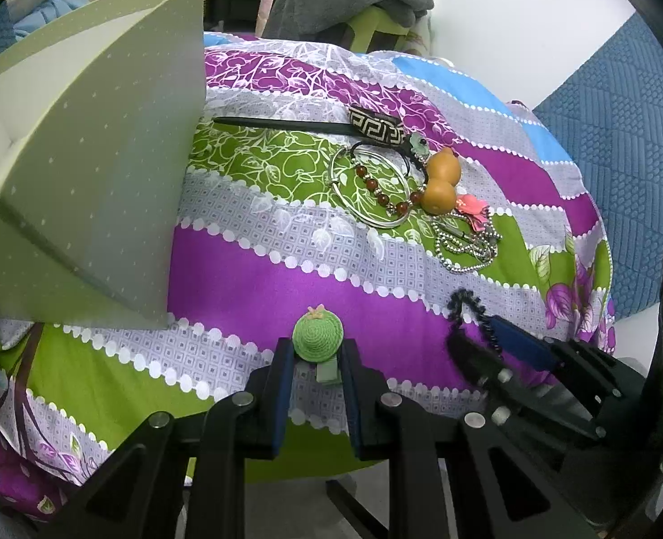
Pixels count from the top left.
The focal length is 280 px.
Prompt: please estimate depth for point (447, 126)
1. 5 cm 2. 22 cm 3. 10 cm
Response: 2. 22 cm

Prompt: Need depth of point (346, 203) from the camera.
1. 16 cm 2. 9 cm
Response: 1. 16 cm

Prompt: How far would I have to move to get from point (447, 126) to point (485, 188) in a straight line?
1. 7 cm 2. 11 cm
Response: 1. 7 cm

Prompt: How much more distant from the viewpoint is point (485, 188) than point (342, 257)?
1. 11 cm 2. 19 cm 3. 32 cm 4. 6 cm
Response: 4. 6 cm

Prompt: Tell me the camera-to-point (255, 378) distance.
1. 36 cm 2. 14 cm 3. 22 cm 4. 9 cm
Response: 4. 9 cm

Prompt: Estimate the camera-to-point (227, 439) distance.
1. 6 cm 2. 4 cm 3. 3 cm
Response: 1. 6 cm

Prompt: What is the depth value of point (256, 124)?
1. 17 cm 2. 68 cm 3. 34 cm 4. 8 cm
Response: 1. 17 cm

